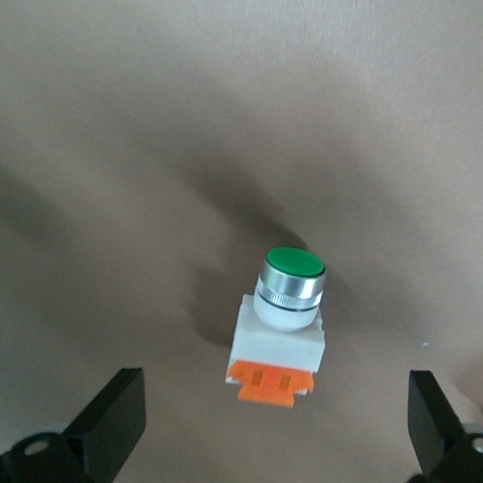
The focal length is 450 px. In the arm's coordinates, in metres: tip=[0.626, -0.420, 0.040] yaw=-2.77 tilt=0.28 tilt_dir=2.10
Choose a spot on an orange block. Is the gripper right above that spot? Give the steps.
Orange block: pixel (269, 383)
Where the gripper would land: (278, 344)
Error right in the image ≈ -0.005 m
Error up in the image ≈ -0.017 m
Image right, in the arm's axes = (cos(yaw), sin(yaw)) = (cos(-2.77), sin(-2.77)) = (-0.932, -0.363)
Image up, in the arm's axes = (-sin(yaw), cos(yaw)) = (0.363, -0.932)
Move = error right · image right + error up · image up = -0.005 · (-0.932, -0.363) + (-0.017) · (0.363, -0.932) = (-0.002, 0.018) m
Target = tip + move = (0.626, -0.420) + (-0.002, 0.018) = (0.624, -0.402) m
Length of the move = √((-0.002)² + 0.018²) = 0.018 m
Lined up (within 0.02 m)? 0.018 < 0.02, so yes
